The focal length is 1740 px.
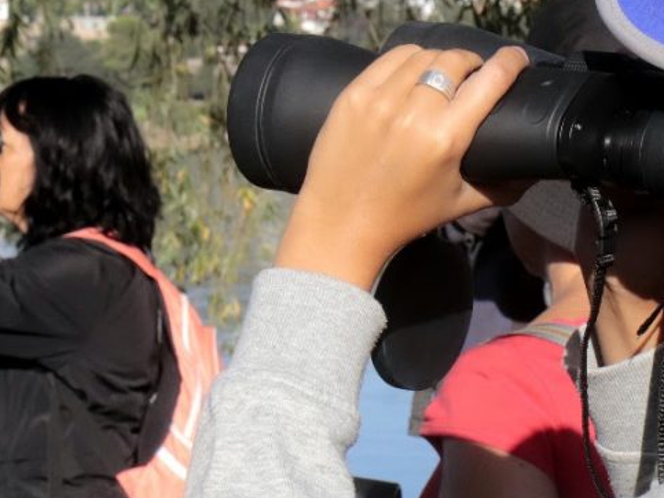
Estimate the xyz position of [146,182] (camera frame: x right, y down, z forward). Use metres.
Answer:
(-0.35, -0.13, 3.33)

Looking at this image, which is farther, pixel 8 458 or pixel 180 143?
pixel 180 143

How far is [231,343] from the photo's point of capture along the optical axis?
513 centimetres

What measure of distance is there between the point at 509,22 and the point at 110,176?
68.6 inches

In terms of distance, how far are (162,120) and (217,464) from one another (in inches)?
157

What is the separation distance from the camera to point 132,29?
5.09 m

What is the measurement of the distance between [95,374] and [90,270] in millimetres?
182

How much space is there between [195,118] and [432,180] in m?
3.94

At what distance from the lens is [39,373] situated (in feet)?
10.1

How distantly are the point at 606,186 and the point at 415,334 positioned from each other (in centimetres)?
27

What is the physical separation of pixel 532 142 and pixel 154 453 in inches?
82.8

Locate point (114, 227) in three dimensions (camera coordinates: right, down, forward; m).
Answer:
(-0.40, -0.04, 3.26)

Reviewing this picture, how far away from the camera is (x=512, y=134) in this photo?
109 cm

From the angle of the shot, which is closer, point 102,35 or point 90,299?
point 90,299

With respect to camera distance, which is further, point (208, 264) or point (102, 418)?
point (208, 264)

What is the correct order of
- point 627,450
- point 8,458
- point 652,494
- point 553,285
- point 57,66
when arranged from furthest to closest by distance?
point 57,66 > point 8,458 > point 553,285 > point 627,450 > point 652,494

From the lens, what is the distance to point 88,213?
3.25m

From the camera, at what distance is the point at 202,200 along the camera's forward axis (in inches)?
202

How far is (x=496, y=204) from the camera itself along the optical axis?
1.14 m

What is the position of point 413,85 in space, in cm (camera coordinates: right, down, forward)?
(5, -10, 107)

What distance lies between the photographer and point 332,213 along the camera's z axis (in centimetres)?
106

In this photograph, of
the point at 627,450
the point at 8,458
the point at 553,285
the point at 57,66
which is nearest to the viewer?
the point at 627,450

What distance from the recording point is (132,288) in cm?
311
